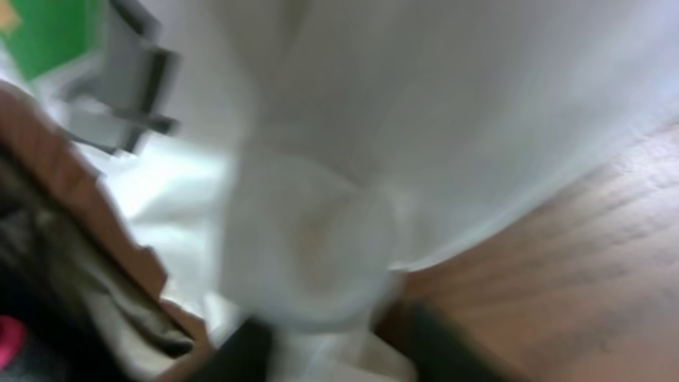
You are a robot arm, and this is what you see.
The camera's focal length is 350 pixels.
1. Given the white cloth near [308, 255] and point [96, 333], return the one closer to the camera.
The white cloth near [308, 255]
2. Find the real distance, not the image one, between point [564, 29] and the white cloth near [308, 255]. Give it in inches.
3.5 in
3. What's the camera's distance to point [67, 296] in inches?
9.2 in
4. What depth does the camera see point [611, 119] at in inches?
3.1 in
5. Let me know the depth of point [180, 277]. Give it in inches.
6.1 in
6. Check whether the distance from the camera to point [99, 152] is below 10 in. Yes or no?
Yes
